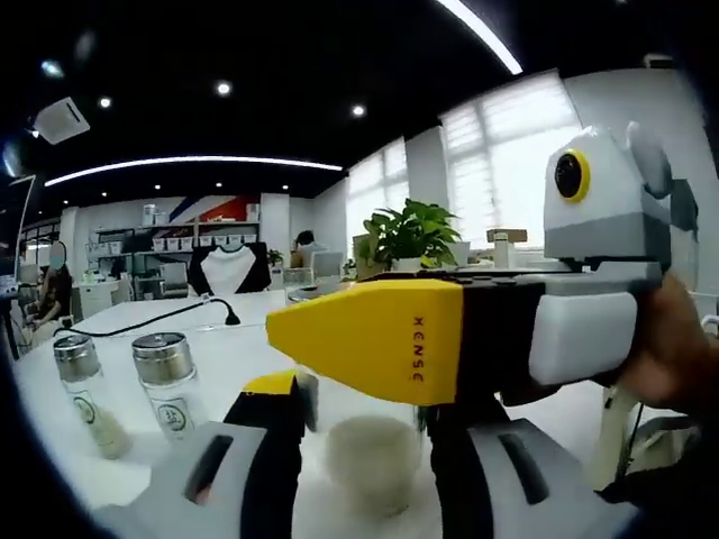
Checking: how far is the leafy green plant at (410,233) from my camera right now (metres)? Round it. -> 0.8m
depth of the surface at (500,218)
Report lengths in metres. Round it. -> 2.0m
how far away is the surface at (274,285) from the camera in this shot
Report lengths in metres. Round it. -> 2.7m
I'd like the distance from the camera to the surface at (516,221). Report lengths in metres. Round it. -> 1.9m
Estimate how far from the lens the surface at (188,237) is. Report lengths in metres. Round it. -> 3.7m
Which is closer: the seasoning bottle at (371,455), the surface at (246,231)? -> the seasoning bottle at (371,455)
